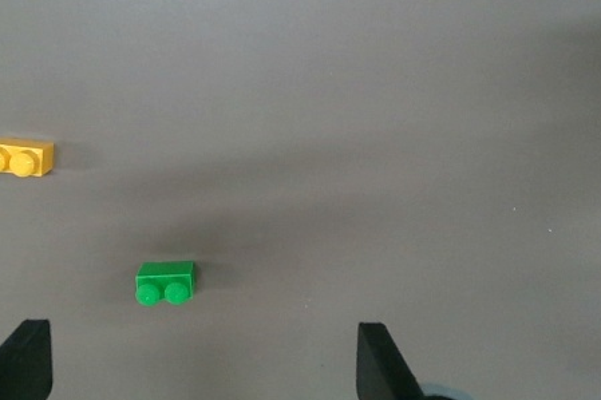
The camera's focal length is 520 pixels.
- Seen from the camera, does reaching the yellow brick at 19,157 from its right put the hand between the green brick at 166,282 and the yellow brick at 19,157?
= yes
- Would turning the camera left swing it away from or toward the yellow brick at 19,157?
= toward
